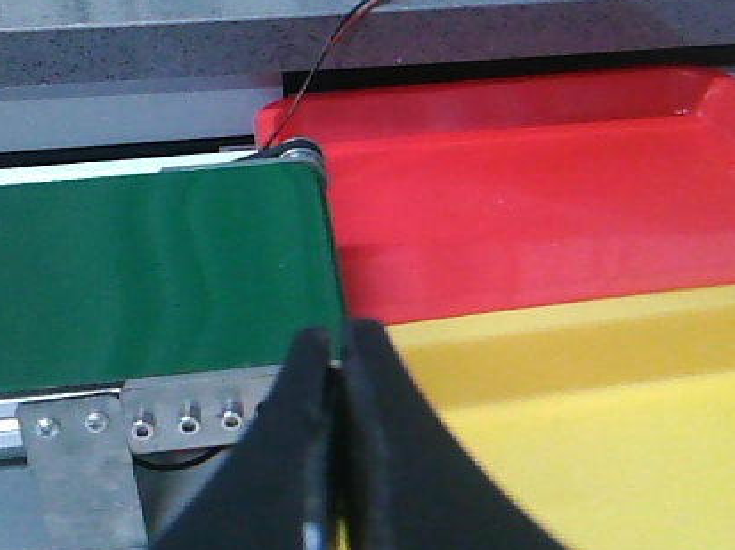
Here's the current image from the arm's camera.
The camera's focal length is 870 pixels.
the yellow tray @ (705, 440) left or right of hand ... right
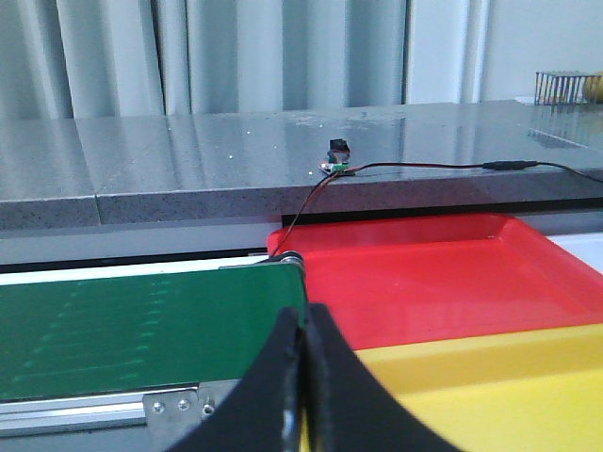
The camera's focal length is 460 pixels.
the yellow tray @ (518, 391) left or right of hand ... right
